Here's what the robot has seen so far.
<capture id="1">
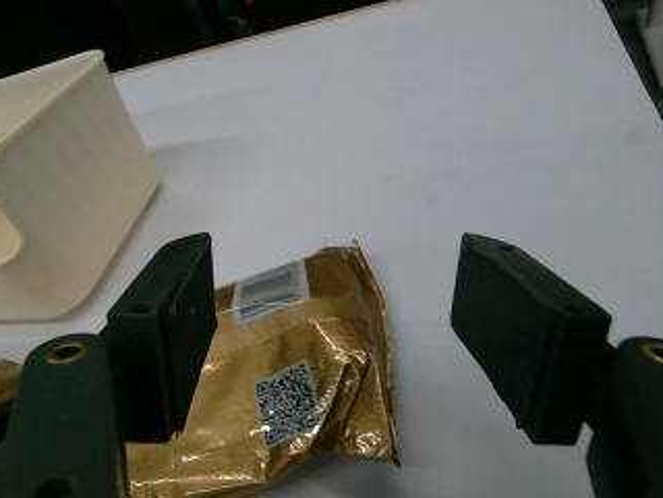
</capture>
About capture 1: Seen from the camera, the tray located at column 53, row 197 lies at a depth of 21.1 centimeters.
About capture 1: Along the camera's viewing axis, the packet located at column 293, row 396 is 14.2 centimeters out.
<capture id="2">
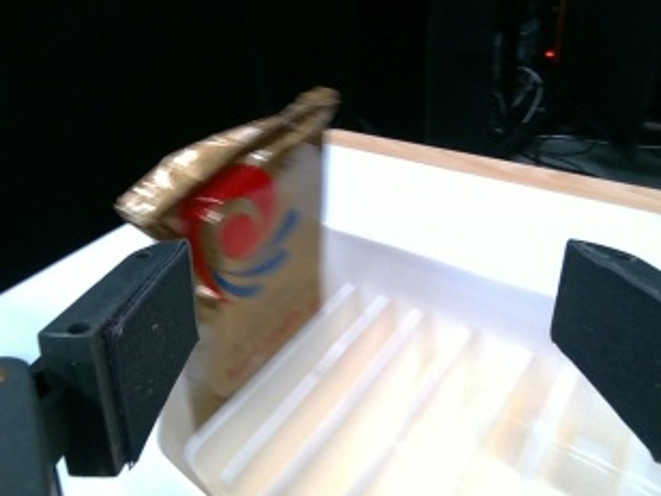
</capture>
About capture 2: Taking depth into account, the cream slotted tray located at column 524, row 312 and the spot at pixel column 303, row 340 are 10.8 centimeters apart.
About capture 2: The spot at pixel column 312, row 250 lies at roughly 22.3 centimeters from the camera.
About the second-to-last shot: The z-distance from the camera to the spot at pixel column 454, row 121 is 26.3 centimeters.
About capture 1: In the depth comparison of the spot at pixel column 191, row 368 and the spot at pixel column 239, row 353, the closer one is the spot at pixel column 191, row 368.
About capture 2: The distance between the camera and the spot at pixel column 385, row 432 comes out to 19.4 centimeters.
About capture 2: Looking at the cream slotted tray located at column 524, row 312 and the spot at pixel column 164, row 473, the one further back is the spot at pixel column 164, row 473.
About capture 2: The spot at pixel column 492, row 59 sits 143.4 centimeters from the camera.
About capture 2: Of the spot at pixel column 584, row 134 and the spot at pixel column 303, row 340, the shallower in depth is the spot at pixel column 303, row 340.
